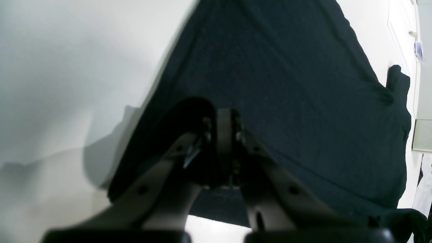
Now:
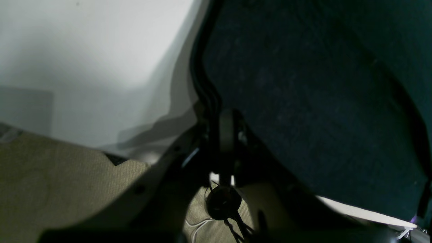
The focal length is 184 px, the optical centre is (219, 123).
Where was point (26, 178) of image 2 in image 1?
out of view
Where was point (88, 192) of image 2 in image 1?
out of view
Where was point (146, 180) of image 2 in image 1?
on the gripper
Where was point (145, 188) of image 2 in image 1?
on the gripper
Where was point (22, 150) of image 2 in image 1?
out of view
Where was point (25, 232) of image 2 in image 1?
out of view
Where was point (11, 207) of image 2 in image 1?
out of view
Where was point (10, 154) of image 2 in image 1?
out of view
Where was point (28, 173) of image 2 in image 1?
out of view
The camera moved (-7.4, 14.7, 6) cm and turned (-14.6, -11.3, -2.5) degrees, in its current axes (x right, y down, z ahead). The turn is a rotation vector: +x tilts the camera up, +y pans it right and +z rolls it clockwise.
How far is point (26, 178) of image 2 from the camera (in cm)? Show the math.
Match in image 1: out of view, so can't triangulate
Depth by eye ≈ 68.2 cm
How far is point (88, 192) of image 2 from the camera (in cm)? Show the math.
Match in image 1: out of view, so can't triangulate
Depth by eye ≈ 77.1 cm
